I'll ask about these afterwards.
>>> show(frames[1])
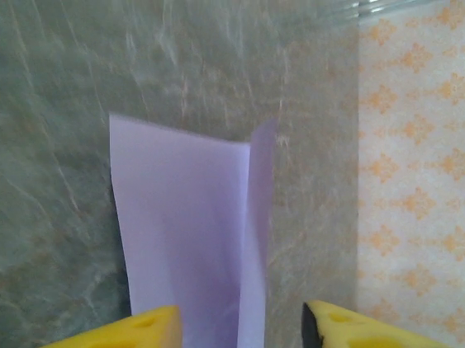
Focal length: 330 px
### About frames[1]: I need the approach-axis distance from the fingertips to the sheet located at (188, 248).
6.0 cm

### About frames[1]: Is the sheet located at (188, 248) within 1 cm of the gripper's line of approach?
nope

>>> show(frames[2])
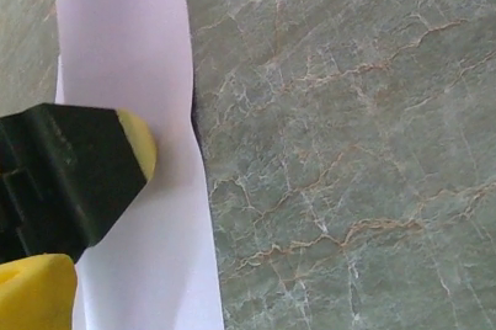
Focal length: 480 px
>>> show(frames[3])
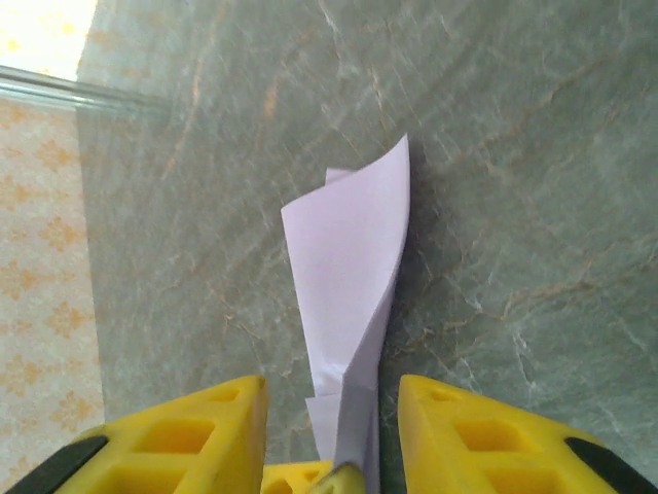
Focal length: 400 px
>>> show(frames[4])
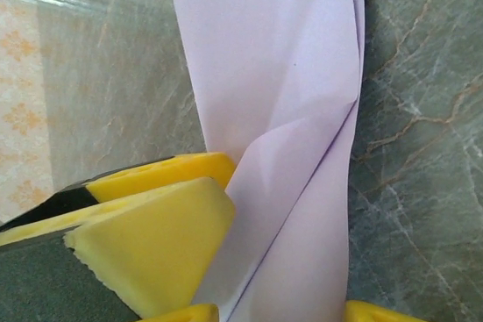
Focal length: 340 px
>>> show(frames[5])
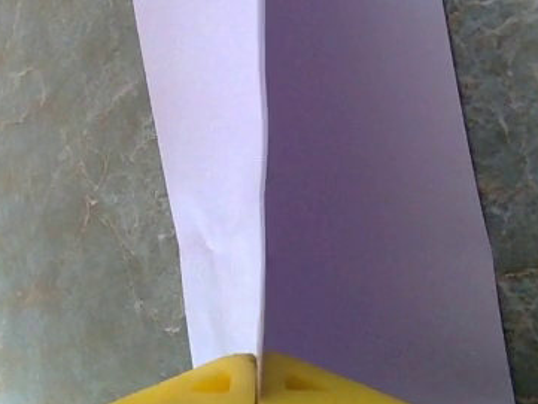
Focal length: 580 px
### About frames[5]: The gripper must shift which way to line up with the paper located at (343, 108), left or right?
right

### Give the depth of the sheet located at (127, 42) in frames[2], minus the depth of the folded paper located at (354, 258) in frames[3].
9.6 cm

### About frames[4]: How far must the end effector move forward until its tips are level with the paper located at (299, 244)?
2.4 cm

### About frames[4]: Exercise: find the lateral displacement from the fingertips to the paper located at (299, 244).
right: 0.7 cm

